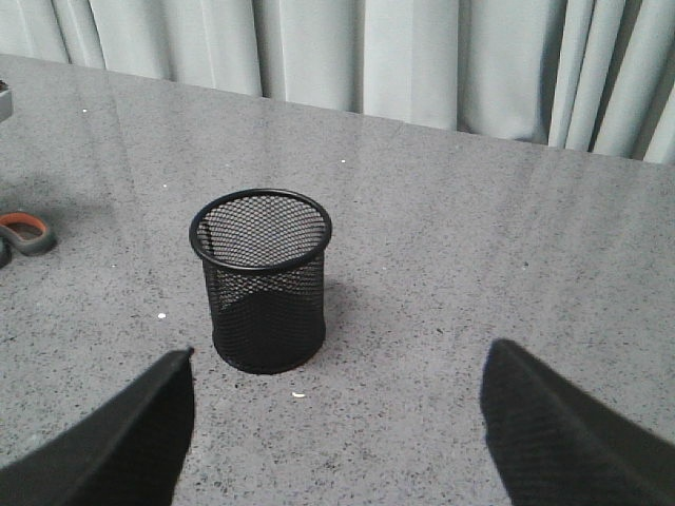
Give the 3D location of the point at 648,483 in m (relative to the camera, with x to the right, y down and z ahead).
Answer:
(0.037, 0.029, 0.062)

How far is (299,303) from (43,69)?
72.2 centimetres

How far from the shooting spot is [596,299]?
16.56 inches

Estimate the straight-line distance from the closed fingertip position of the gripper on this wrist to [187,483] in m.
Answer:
0.216

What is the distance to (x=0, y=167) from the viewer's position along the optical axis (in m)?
0.566

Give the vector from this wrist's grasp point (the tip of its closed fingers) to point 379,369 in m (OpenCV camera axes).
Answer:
(0.025, 0.056, 0.239)

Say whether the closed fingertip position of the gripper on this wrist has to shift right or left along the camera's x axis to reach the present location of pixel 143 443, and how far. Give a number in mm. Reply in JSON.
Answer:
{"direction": "left", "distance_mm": 33}

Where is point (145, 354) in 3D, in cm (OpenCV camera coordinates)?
(-13.7, 7.8, 36.1)

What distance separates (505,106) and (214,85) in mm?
419

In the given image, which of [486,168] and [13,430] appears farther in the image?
[486,168]

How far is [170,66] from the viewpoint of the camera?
31.64 inches

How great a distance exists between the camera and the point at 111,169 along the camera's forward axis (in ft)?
1.868

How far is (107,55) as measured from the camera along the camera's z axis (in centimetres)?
80.6

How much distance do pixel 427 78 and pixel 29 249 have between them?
0.483 meters

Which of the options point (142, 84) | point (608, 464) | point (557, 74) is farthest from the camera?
point (142, 84)

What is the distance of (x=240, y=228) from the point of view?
1.201 ft

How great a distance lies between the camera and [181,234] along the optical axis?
477 mm

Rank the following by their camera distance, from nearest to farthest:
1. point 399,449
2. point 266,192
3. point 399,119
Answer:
point 399,449
point 266,192
point 399,119

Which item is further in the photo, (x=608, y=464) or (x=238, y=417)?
(x=238, y=417)

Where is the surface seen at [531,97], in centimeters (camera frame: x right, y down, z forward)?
(24.4, -18.6, 67.0)

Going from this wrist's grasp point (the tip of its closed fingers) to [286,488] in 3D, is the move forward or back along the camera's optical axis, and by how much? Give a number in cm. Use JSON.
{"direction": "forward", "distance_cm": 17.0}

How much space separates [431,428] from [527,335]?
11.5cm

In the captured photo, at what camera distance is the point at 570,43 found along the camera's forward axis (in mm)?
599

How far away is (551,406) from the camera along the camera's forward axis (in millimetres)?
84

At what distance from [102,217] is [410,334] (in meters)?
0.312

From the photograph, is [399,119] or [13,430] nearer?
[13,430]

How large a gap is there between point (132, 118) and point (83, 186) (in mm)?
174
